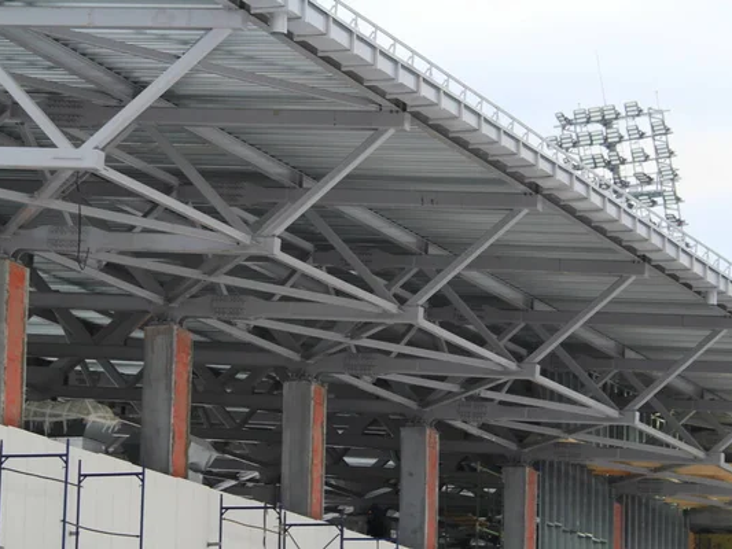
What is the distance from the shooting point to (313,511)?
53.5 meters

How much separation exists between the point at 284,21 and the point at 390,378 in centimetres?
2421

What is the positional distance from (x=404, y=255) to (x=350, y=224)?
1961 mm

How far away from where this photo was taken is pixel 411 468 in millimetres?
61200

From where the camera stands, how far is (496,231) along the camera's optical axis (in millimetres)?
42773

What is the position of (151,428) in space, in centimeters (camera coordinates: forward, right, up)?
(4643, -490, -354)

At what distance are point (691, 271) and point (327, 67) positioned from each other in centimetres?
1911

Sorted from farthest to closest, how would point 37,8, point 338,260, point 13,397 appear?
point 338,260
point 13,397
point 37,8

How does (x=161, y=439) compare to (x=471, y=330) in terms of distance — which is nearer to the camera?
(x=161, y=439)

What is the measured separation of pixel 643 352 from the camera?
63131 millimetres

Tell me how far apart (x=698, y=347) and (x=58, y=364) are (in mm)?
17928

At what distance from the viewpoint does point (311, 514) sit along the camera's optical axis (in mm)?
53365

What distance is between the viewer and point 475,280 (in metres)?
52.1

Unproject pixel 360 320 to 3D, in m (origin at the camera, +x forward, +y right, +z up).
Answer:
(45.94, -0.12, -1.04)

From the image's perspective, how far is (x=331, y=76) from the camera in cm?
3584

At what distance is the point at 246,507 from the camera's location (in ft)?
150

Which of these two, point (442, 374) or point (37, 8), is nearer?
point (37, 8)

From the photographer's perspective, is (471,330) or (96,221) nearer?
(96,221)

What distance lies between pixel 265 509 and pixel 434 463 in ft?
52.7

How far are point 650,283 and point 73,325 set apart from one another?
15772 mm

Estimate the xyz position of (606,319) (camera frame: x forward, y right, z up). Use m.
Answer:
(54.65, 6.46, -1.20)

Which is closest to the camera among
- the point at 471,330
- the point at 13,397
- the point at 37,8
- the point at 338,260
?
the point at 37,8

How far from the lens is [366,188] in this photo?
43.4m
